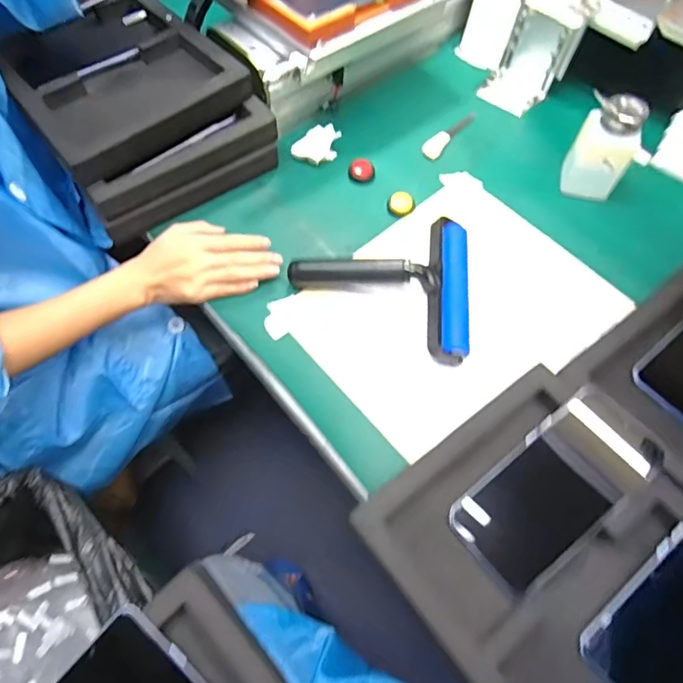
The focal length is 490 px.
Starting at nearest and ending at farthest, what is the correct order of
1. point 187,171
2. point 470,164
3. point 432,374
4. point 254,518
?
point 432,374 < point 187,171 < point 470,164 < point 254,518

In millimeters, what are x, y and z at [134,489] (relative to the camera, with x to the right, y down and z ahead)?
(-426, 303, 980)

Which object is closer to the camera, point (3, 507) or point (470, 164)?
point (3, 507)

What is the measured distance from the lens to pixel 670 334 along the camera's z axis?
0.481 meters

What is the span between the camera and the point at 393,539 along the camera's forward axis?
1.255 ft

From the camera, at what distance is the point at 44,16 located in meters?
0.531

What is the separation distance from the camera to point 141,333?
1.949ft

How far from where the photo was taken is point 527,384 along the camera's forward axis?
0.440 m

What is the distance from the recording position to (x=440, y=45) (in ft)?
2.402

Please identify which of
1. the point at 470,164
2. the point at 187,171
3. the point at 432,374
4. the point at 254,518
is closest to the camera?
the point at 432,374

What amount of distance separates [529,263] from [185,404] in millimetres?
478

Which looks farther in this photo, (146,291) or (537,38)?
(537,38)

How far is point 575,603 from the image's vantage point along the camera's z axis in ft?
1.235

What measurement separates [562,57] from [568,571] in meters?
0.590

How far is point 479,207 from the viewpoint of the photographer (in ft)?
1.912

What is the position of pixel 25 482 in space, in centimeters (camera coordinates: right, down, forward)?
(-34.6, 15.4, 51.4)

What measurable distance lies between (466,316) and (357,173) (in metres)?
0.235

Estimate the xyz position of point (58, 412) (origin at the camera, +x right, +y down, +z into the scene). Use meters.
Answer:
(-0.331, 0.083, 0.549)

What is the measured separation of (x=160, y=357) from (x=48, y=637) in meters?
0.380

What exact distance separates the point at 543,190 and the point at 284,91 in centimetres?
34.4

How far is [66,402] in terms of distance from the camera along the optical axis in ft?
1.817

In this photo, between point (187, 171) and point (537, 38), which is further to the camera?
point (537, 38)

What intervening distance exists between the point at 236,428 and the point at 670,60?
37.01 inches
